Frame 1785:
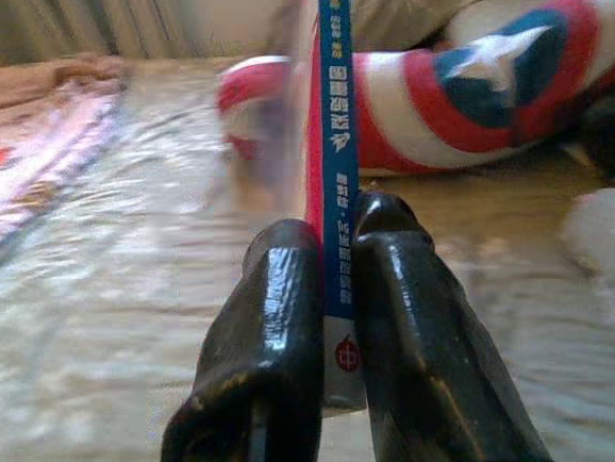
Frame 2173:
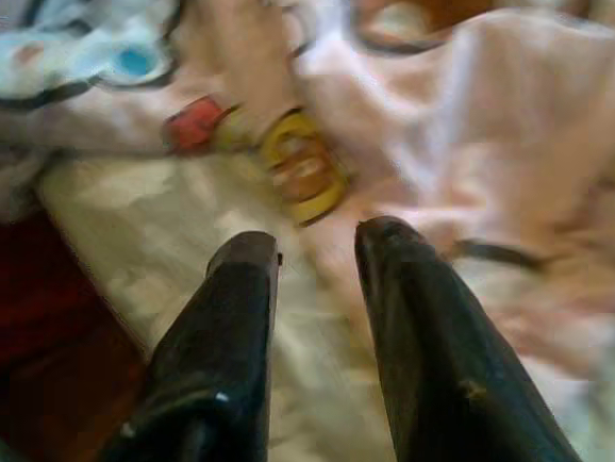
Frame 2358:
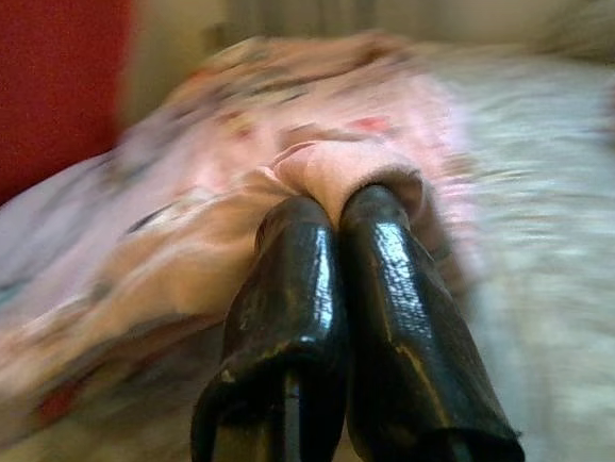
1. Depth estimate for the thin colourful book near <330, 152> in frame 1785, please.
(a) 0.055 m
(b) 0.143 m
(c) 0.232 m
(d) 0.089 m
(d)
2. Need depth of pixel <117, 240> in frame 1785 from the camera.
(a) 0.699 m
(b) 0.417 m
(a)
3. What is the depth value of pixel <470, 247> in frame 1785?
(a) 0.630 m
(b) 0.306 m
(a)
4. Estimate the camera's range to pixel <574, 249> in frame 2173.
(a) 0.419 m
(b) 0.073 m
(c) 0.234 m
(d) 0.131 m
(c)
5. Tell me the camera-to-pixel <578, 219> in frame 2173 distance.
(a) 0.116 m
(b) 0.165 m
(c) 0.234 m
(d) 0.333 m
(c)
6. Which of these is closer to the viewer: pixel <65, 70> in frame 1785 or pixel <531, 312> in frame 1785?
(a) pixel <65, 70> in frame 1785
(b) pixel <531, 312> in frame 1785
(b)
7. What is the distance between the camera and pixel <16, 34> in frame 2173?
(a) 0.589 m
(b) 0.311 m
(b)
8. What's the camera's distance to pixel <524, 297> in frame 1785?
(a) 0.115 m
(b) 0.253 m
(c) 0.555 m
(c)
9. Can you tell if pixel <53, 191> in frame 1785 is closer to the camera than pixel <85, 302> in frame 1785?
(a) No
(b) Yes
(a)
